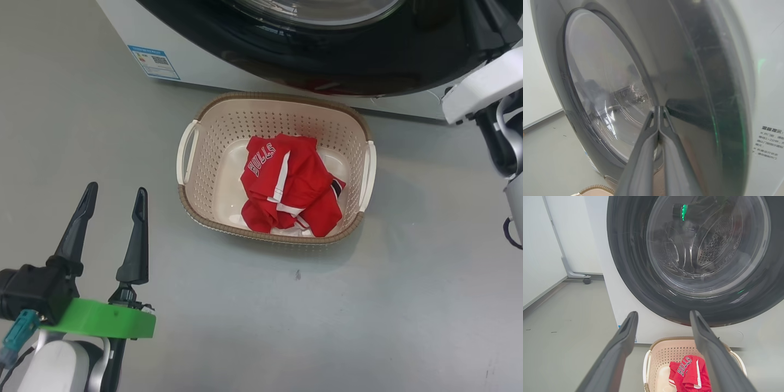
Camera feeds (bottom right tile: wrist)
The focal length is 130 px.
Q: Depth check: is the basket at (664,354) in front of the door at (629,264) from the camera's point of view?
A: no
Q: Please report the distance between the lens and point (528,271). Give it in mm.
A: 704 millimetres
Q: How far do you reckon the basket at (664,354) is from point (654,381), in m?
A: 0.088 metres
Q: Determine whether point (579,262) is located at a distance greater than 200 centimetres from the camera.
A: no
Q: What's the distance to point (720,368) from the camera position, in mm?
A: 57 millimetres
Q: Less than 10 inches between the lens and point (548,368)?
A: no
